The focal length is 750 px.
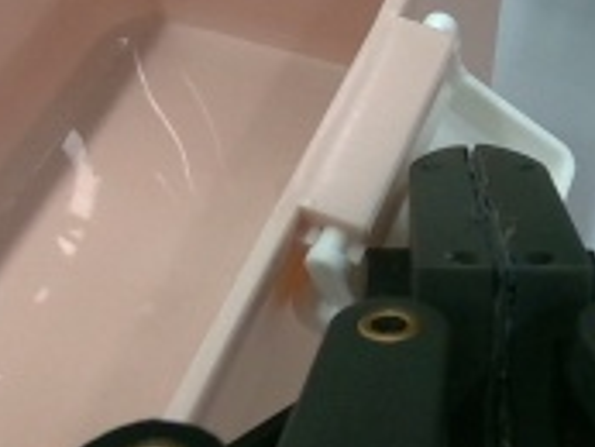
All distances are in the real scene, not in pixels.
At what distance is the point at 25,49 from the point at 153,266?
0.087 m

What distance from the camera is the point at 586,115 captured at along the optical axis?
9.32 inches

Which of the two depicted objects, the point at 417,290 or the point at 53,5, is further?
the point at 53,5

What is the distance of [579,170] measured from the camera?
227 mm

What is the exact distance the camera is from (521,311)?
0.079 m

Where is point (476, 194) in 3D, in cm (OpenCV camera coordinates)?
(2.3, -0.4, 9.2)

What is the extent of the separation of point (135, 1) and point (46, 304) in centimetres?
11.4

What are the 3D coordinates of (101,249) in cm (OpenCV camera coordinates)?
(-5.8, 0.8, 24.3)

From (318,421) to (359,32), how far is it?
0.199m

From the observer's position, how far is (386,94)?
8.3cm

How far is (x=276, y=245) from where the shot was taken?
80 millimetres

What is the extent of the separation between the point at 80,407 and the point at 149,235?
0.055m

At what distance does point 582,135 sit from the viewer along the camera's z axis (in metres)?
0.233

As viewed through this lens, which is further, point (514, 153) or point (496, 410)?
point (514, 153)

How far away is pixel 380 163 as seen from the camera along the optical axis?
81 millimetres

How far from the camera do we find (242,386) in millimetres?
84

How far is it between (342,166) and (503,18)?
0.676 feet

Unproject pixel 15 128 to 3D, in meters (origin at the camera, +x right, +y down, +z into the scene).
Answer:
(-0.091, -0.031, 0.266)

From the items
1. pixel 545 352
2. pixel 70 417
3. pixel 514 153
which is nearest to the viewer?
pixel 545 352

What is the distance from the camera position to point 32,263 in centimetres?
24.4

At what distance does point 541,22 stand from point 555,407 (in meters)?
0.212

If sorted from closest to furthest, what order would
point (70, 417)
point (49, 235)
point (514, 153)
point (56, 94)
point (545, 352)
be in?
point (545, 352) → point (514, 153) → point (70, 417) → point (49, 235) → point (56, 94)

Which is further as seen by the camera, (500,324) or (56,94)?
(56,94)
